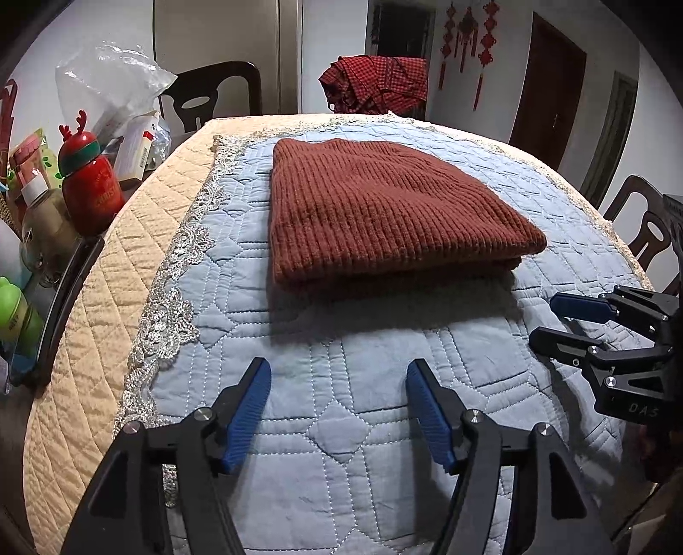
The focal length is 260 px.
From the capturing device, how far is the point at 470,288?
0.506 feet

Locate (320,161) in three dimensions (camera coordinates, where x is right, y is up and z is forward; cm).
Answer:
(-1.2, 9.4, 16.9)

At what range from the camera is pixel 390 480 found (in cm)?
8.7

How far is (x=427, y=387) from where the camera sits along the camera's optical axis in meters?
0.091

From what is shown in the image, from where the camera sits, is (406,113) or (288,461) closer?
(288,461)

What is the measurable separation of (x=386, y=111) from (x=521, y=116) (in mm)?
1799

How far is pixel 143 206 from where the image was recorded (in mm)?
223

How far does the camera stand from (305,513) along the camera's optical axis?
7.6cm

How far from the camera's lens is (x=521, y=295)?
0.153 meters

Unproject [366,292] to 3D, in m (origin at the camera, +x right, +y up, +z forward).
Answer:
(0.016, 0.001, 0.148)

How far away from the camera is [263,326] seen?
0.436 ft

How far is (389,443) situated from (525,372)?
8.9 cm

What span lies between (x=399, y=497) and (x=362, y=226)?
0.416 feet

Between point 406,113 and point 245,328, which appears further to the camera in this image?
point 406,113

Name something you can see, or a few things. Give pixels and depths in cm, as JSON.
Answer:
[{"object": "folded brown knit sweater", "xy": [384, 214], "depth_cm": 13.1}, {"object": "blue quilted cover", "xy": [342, 436], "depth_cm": 10.0}]

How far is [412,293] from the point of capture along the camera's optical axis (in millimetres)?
151

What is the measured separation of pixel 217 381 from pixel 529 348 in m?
0.176

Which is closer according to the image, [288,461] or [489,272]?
[288,461]
